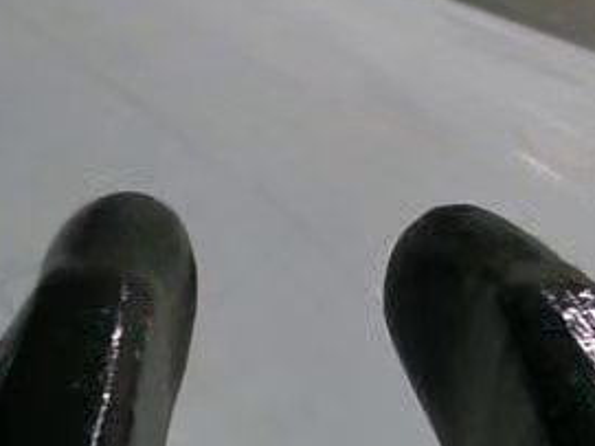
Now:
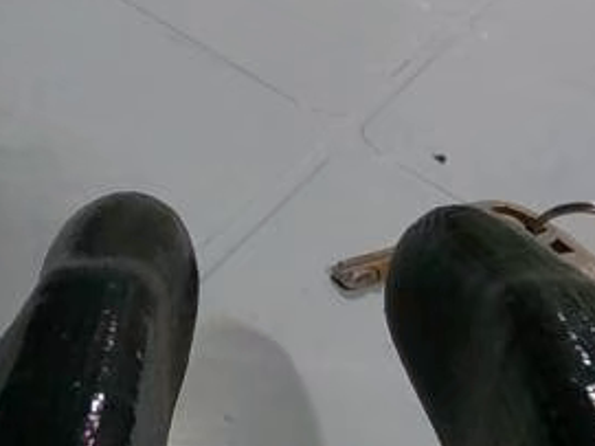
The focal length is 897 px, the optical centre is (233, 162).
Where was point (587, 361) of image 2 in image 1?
on the gripper
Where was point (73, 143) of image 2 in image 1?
[314, 410]
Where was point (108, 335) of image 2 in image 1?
on the gripper
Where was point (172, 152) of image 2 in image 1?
[397, 428]
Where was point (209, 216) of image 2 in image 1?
out of view
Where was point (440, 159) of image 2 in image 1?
out of view
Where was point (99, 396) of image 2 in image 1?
on the gripper
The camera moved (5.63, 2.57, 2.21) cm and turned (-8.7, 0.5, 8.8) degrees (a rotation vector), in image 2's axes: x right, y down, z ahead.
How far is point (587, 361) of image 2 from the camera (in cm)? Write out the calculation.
Same point in image 1: it moves with the camera, so can't triangulate
Estimated depth ≈ 6.8 cm
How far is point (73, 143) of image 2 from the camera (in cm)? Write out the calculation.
Same point in image 1: (314, 410)
Lens distortion: small
With the camera's turn undone = (314, 410) rotated by (8.7, -0.5, -8.8) degrees = (330, 255)
Parallax in x = 330 - 73 = 257 px
Pixels from centre = 330 - 233 = 97 px
Depth = (focal length · move right - pixels from centre · move ahead) / parallax = (897 · 5.63 - 97 · 2.21) / 257 = (5050.11 - 214.37) / 257 = 4835.74 / 257 = 18.8 cm
